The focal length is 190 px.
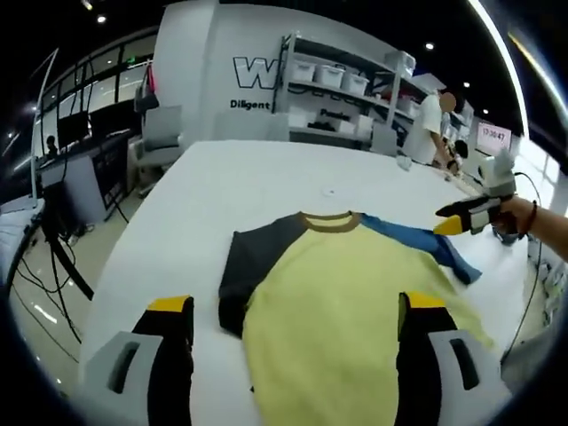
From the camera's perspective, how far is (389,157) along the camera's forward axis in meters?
1.14

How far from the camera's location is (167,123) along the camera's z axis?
156.6cm

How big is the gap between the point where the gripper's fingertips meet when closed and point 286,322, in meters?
0.10

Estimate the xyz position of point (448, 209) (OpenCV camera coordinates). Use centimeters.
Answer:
(30.9, -0.7, 26.5)

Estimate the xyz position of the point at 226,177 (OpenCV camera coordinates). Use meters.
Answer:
(-0.170, -0.099, 0.496)

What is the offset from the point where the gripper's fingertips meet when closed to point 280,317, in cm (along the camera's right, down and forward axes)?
(-0.6, 6.9, 6.7)

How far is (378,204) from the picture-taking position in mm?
476

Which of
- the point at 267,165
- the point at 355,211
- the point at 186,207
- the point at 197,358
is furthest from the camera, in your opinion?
the point at 267,165

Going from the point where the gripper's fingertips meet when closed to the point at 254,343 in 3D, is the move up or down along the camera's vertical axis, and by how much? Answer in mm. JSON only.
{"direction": "down", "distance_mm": 83}

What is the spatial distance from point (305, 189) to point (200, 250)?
31.2cm

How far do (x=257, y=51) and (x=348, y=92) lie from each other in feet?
4.37

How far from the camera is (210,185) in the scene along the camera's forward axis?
44.2 cm

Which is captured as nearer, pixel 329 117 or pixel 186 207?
pixel 186 207

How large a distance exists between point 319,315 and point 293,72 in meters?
2.18

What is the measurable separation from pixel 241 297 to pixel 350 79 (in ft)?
8.10

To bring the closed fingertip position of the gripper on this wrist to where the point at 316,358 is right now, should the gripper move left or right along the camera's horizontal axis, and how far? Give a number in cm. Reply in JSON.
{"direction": "right", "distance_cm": 3.2}

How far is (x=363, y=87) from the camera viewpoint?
1.88 meters

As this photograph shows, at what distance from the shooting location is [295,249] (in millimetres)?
290

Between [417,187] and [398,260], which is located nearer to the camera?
[398,260]

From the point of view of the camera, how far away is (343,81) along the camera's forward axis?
185.7 centimetres

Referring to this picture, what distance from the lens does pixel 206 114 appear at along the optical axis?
206.8cm

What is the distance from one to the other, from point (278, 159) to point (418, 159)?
139.2cm

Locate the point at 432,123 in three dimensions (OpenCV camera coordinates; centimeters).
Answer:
(118.8, -73.1, 107.7)

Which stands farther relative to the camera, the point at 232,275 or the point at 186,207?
the point at 186,207

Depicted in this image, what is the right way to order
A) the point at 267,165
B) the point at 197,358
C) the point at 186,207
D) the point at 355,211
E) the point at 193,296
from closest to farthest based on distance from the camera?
the point at 197,358, the point at 193,296, the point at 186,207, the point at 355,211, the point at 267,165

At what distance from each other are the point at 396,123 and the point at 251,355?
150.37 inches

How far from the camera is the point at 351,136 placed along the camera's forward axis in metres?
2.17
